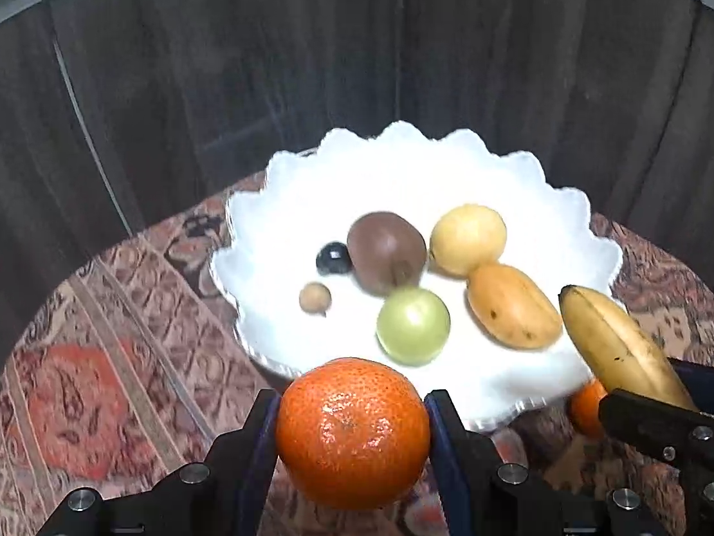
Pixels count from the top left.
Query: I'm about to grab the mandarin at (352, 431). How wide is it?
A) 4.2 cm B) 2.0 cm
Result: A)
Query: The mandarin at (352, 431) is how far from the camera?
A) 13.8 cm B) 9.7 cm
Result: B)
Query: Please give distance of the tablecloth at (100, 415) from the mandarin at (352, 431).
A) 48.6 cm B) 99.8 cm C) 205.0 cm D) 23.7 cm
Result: D)
